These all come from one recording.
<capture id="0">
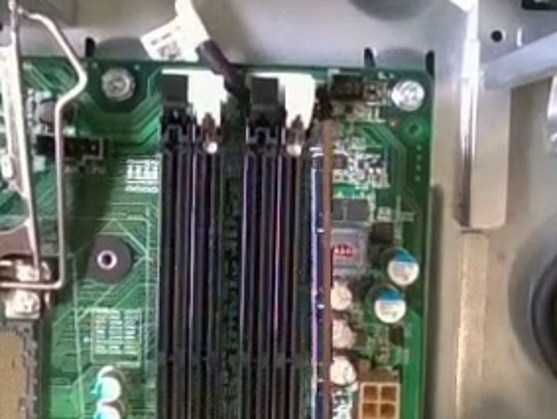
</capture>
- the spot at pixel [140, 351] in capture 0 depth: 195 millimeters.
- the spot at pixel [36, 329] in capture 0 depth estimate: 193 millimeters.
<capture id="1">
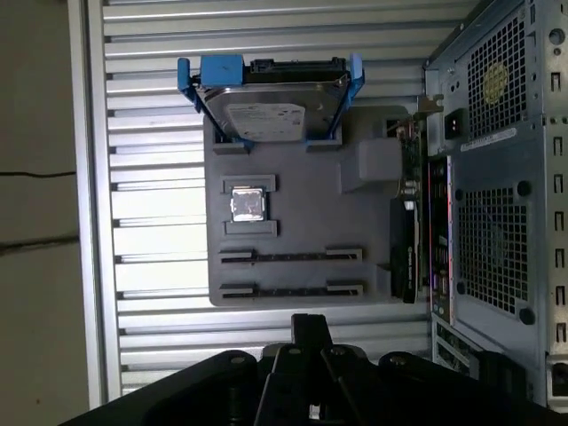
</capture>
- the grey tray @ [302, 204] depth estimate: 367 millimeters.
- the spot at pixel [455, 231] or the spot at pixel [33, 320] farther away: The spot at pixel [33, 320].
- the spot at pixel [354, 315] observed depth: 377 millimeters.
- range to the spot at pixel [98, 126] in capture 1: 374 millimeters.
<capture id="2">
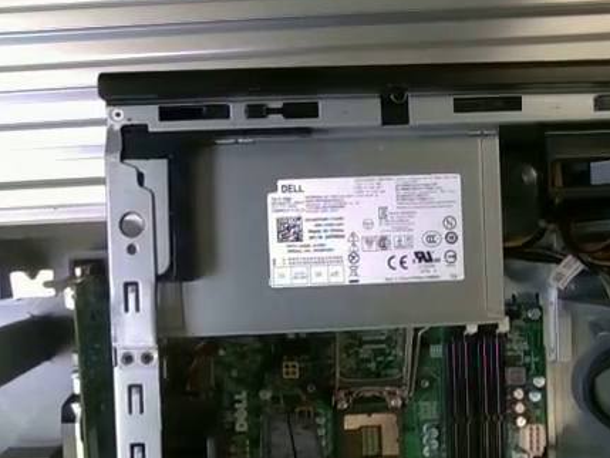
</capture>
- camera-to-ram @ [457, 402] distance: 370 millimeters.
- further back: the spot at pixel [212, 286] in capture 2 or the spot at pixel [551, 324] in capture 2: The spot at pixel [551, 324] in capture 2.
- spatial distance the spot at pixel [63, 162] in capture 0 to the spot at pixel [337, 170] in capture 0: 66 millimeters.
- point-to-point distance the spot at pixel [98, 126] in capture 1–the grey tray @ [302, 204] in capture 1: 234 millimeters.
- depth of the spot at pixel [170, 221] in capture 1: 376 millimeters.
